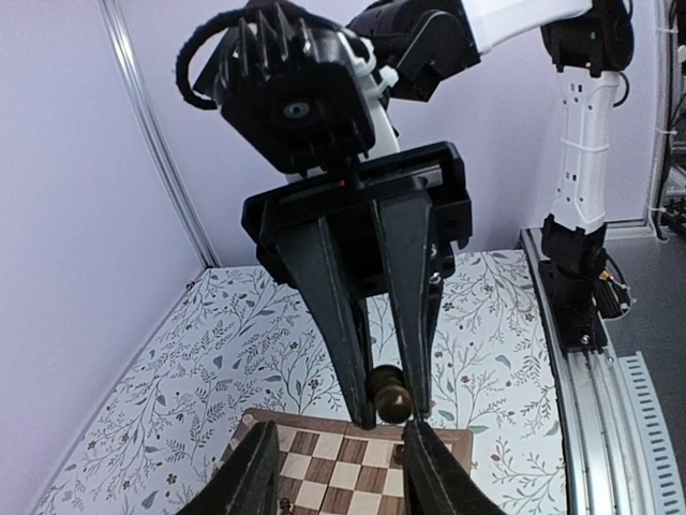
Input: Depth estimate for point (657, 312), please. No need to be exact. Answer in a sentence.
Output: The camera's distance to point (657, 312) comes out to 0.40 meters.
Input: What is the depth value of point (409, 416)? No need to be exact. Answer in a sentence.
Output: The camera sees point (409, 416) at a depth of 0.11 meters.
Input: Now determine: point (334, 216) or point (458, 21), which is farther from the camera? Answer in a sentence.
Output: Of point (334, 216) and point (458, 21), the more remote from the camera is point (458, 21).
Input: Which is nearer to us in this shot, point (402, 268) or point (140, 240)? Answer in a sentence.
Output: Between point (402, 268) and point (140, 240), the one more in the foreground is point (402, 268).
Input: What is the distance between the camera and point (331, 486)? No need to be exact. Answer in a sentence.
Output: Looking through the camera, point (331, 486) is about 0.33 meters away.
